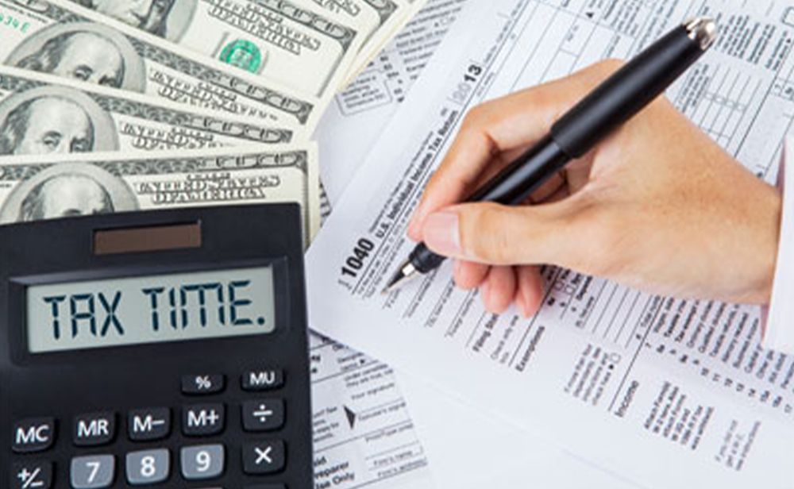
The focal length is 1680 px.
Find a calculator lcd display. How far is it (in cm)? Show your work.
Pixel: (150, 309)
Edges: (26, 321), (274, 298)
Size in the image = √((274 − 26)² + (321 − 298)²) = 249 px
Actual size ≈ 8.0 cm
Distance from the camera = focal length × actual size ÷ size in the image = 1680 × 8.0 ÷ 249 = 54.0 cm
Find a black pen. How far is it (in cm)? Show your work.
Pixel: (583, 127)
Edges: (383, 289), (712, 22)
Size in the image = √((712 − 383)² + (289 − 22)²) = 424 px
Actual size ≈ 13.1 cm
Distance from the camera = focal length × actual size ÷ size in the image = 1680 × 13.1 ÷ 424 = 51.9 cm
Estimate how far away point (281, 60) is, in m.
0.611
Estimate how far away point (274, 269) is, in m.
0.544
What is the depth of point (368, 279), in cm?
57.2
